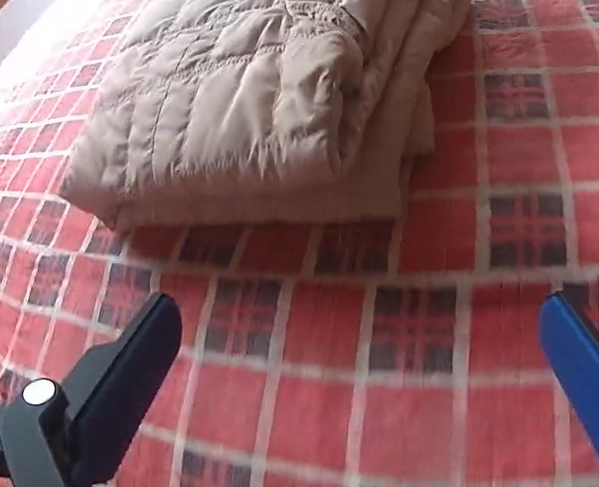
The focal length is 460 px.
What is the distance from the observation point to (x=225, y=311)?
26.5 cm

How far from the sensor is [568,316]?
0.095 meters

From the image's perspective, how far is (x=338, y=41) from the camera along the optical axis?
7.99 inches

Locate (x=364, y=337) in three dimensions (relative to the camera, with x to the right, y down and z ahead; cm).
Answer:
(3.2, 4.8, 22.8)

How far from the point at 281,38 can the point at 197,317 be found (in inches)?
6.55

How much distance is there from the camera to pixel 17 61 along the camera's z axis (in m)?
0.660

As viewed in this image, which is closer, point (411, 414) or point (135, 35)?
point (411, 414)

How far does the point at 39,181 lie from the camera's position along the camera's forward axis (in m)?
0.413

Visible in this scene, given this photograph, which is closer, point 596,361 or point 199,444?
point 596,361

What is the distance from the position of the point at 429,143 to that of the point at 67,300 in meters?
0.281

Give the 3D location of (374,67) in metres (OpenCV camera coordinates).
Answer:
(0.039, -0.092, 0.227)

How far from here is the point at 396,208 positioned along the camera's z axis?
23.9 cm

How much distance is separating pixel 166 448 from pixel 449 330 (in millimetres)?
168

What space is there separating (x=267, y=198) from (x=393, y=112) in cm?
8.1

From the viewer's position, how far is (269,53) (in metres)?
0.224

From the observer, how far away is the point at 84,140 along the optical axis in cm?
27.7

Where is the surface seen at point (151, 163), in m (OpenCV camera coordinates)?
(-0.081, -0.041, 0.238)

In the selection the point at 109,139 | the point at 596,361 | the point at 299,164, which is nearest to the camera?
the point at 596,361

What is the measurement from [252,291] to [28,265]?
9.06 inches

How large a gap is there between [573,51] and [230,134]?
0.248 metres

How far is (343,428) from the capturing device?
0.688 ft

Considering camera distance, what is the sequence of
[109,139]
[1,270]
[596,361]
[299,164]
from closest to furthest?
[596,361] < [299,164] < [109,139] < [1,270]
